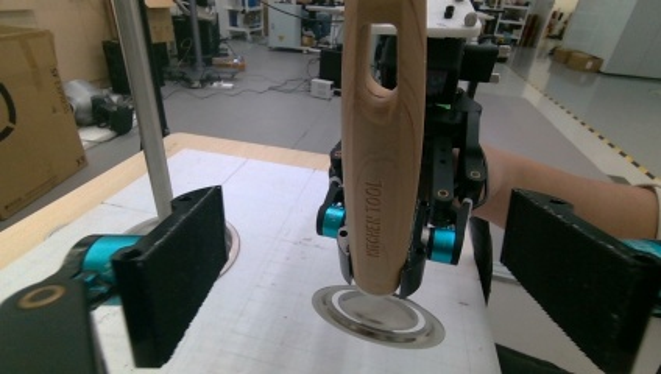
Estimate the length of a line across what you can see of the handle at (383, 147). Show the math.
Real size ≈ 2.4 cm
Edge pixels: (343, 147), (421, 147)
Size in pixels = 421 - 343 = 78 px
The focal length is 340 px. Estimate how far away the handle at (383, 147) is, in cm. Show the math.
Depth = focal length × real size / size in pixels = 340 × 2.4 / 78 = 10.5 cm
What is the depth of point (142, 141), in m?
0.318
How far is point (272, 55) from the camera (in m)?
4.524
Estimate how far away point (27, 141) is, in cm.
140.6
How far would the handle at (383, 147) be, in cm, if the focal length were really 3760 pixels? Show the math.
Depth = focal length × real size / size in pixels = 3760 × 2.4 / 78 = 115.7 cm
